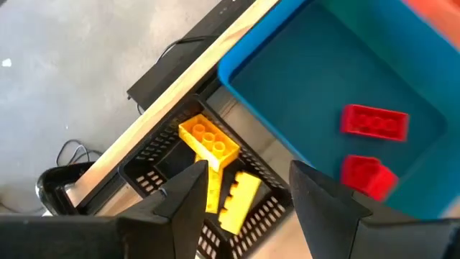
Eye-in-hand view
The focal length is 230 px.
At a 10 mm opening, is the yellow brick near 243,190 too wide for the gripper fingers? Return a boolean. true
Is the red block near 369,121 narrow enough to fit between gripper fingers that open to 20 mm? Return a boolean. false
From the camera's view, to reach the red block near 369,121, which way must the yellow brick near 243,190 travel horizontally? right
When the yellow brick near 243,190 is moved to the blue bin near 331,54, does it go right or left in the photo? right
